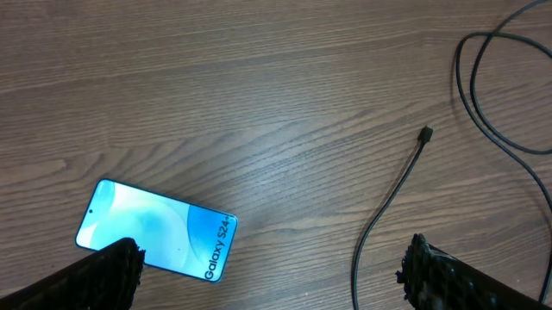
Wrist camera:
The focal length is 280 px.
Camera-to-surface at (146, 203) range?
30.3 cm
I'm checking: the surface at (228, 194) further than 14 cm from the camera?
Yes
Distance, the surface at (439, 239) to the surface at (146, 203)?
36.2 cm
Tell me whether the surface at (18, 227) is closer to the camera than the surface at (439, 239).
Yes
what depth is the surface at (23, 198) at
29.5 cm
Give me the depth of the surface at (235, 242).
32.1 cm
Can you measure the surface at (18, 227) to the surface at (69, 243)?
5.3 cm
